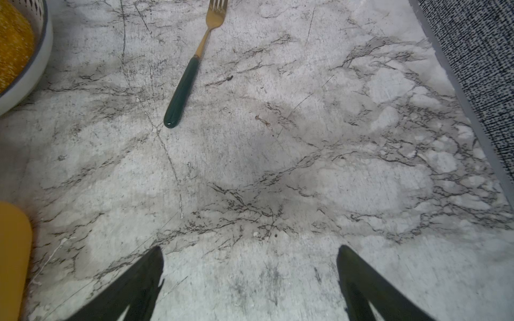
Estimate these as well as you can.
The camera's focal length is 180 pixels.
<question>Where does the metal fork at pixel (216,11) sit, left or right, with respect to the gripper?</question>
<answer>left</answer>
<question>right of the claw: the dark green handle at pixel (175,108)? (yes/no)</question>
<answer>no</answer>
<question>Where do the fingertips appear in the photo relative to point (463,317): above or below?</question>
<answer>above</answer>
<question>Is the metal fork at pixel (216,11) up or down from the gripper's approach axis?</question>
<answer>up</answer>
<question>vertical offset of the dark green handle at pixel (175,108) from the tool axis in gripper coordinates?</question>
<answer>up: 4.3 cm</answer>
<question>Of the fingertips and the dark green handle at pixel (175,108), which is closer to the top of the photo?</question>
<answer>the dark green handle at pixel (175,108)</answer>
